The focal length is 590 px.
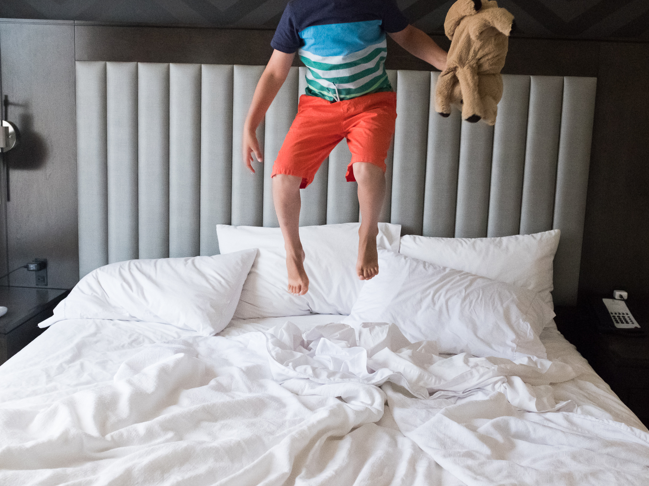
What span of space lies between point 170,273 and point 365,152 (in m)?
1.40

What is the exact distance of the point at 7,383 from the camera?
1828 millimetres

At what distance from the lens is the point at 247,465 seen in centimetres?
141

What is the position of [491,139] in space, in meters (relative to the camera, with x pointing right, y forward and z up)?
(0.76, 2.68, 0.48)

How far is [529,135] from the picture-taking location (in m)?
2.68

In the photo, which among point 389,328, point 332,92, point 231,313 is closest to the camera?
point 332,92

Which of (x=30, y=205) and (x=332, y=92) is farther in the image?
(x=30, y=205)

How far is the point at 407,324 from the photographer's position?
2269mm

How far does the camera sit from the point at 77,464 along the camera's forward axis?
1398mm

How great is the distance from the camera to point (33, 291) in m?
2.84

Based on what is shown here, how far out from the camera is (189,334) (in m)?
2.31

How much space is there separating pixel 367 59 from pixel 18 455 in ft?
3.99

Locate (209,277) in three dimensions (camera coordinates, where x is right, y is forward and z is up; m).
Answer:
(-0.48, 2.46, -0.15)

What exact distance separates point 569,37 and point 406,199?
1022 mm

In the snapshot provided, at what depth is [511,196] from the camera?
271 centimetres

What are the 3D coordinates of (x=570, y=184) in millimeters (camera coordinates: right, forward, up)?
(1131, 2684, 269)

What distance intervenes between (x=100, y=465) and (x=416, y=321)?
1.26 meters

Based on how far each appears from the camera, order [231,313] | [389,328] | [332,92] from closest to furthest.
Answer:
[332,92], [389,328], [231,313]

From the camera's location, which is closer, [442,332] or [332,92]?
[332,92]

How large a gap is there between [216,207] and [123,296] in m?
0.61

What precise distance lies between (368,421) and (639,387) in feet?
4.26

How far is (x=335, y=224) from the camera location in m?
2.70

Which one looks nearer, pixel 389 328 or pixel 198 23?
pixel 389 328
